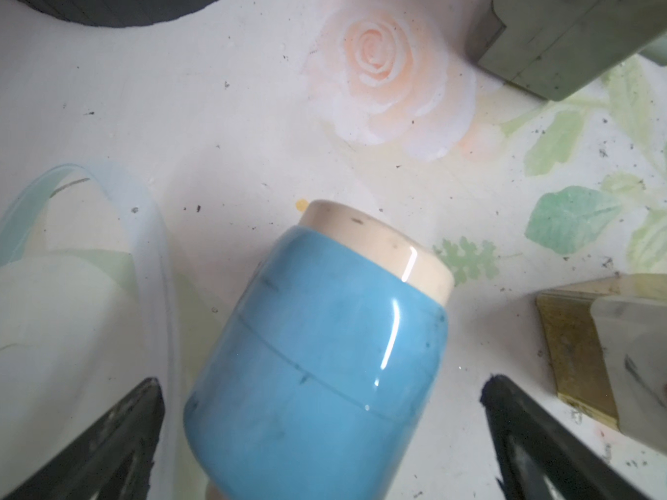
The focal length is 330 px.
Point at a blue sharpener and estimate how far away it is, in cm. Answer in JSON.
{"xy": [316, 360], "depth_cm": 7.3}
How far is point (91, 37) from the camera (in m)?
0.17
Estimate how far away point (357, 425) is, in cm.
7.4
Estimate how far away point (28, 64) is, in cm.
16.4
